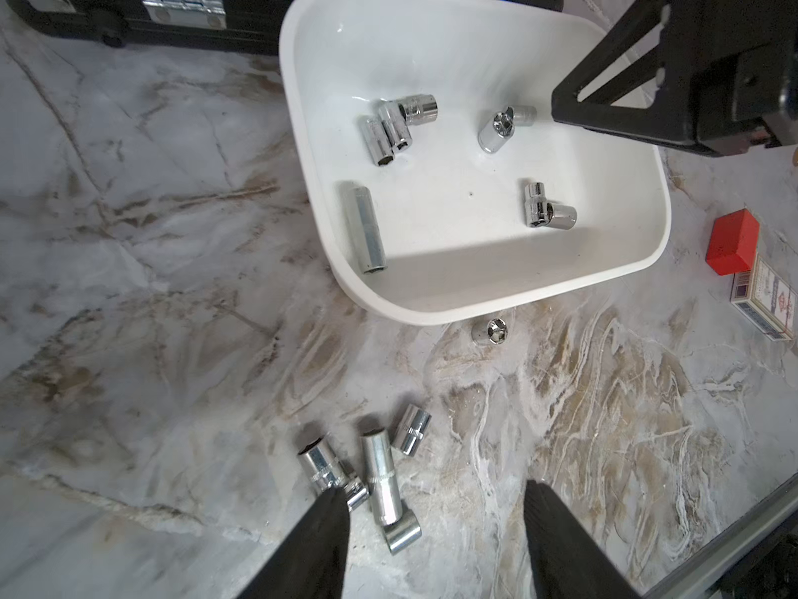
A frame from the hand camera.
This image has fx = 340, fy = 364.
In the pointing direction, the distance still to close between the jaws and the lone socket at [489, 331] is 13.4 cm.
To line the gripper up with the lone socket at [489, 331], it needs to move 3.4 cm right.
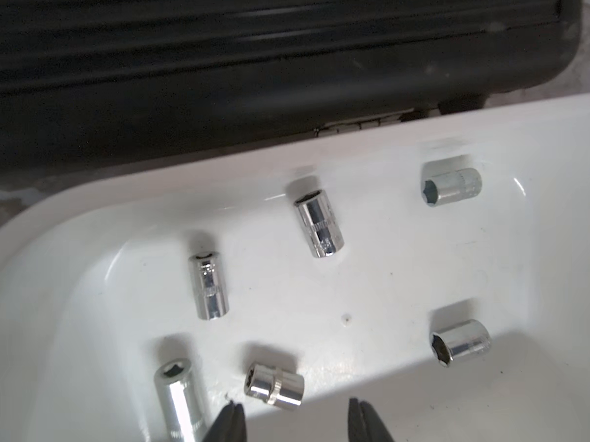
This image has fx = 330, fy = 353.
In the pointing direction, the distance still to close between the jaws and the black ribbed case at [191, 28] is 2.7 cm.
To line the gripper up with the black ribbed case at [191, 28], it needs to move 2.6 cm left.
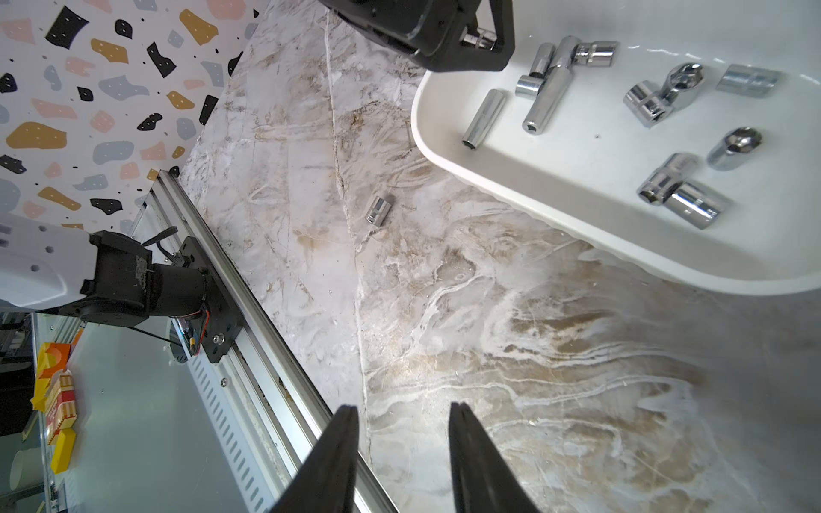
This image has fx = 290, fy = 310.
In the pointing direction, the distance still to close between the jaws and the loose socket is 21.6 cm.
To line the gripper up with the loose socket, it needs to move 2.9 cm left.
